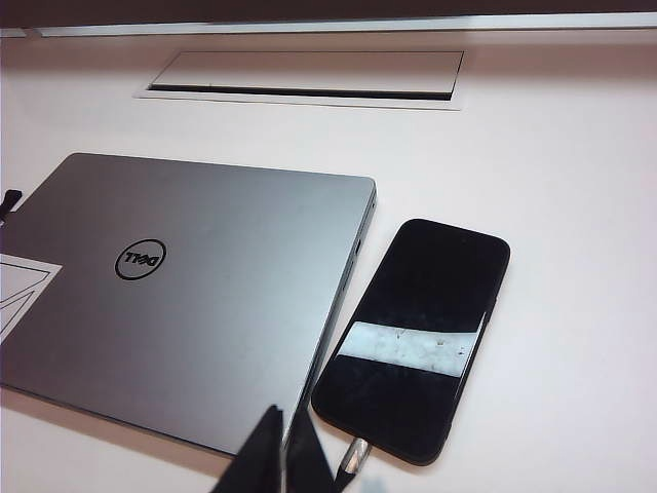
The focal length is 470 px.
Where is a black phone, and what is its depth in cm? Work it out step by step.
Position in the image: (416, 333)
Edges: (359, 303), (472, 360)
Span in pixels = sqrt((472 - 359)^2 + (360 - 303)^2) = 127 px
Real span ≈ 8.0 cm
Depth = focal length * real span / span in pixels = 470 * 8.0 / 127 = 29.6 cm
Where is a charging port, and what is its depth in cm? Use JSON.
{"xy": [363, 440], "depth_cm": 26.6}
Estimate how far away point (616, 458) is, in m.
0.241
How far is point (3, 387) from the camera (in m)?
0.328
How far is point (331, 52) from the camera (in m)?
0.570
